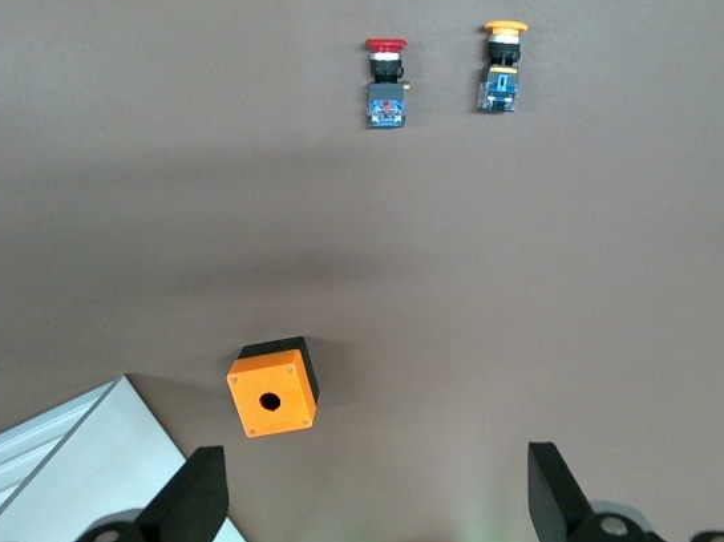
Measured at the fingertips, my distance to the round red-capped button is 38.8 cm.
